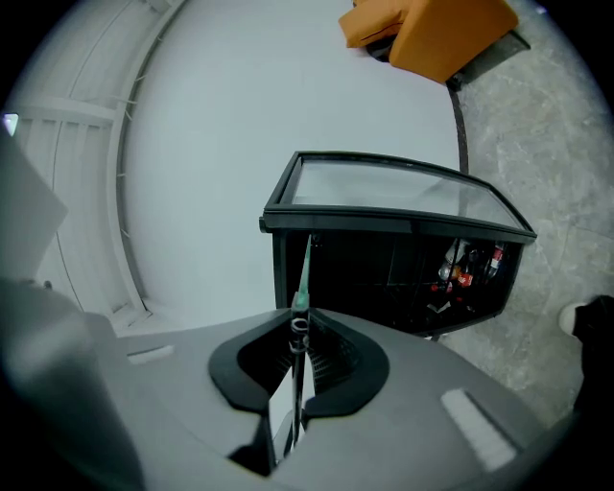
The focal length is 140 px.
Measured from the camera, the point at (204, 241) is 80.6 cm away.
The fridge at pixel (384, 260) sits 62.5 cm from the camera.
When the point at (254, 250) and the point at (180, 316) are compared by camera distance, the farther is the point at (180, 316).
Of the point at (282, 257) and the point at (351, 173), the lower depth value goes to the point at (282, 257).
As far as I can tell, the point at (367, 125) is 56.3 cm from the camera.
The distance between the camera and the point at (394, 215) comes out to 24.1 cm.
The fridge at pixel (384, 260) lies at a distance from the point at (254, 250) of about 67.3 cm.
